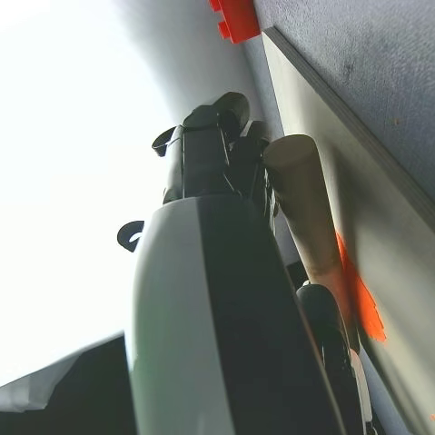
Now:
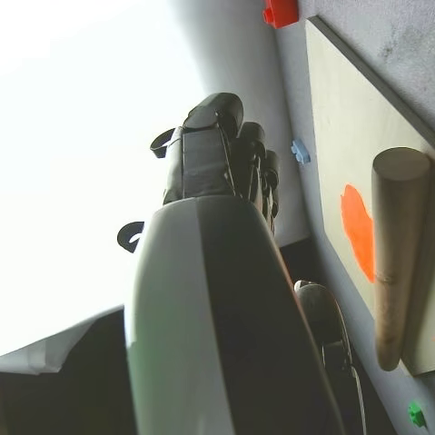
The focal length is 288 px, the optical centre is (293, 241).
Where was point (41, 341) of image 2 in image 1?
[25, 378]
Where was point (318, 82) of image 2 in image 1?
[283, 104]
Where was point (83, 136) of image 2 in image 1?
[43, 169]
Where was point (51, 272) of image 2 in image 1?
[27, 309]
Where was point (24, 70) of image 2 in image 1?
out of view
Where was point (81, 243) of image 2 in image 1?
[55, 278]
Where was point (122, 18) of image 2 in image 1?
[71, 42]
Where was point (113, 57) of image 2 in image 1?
[67, 84]
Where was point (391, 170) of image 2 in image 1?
moved
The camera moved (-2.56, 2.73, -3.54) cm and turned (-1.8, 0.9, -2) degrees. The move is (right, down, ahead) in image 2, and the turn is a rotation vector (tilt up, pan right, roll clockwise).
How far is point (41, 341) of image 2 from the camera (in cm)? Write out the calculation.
Match in image 1: (25, 378)
Lens distortion: too large to triangulate
Estimated depth ~ 59.2 cm
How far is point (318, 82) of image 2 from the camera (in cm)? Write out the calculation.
Match in image 1: (283, 104)
Lens distortion: small
Corrected for the turn = (283, 104) rotated by (1.8, -0.9, 2) degrees = (283, 92)
Parallax in x = 283 - 318 = -35 px
Pixels from centre = 283 - 293 = -10 px
Depth = (focal length * move right - pixels from centre * move ahead) / parallax = (288 * (-2.56) - (-10) * (-3.54)) / (-35) = (-737.28 - 35.4) / (-35) = -772.68 / (-35) = 22.1 cm
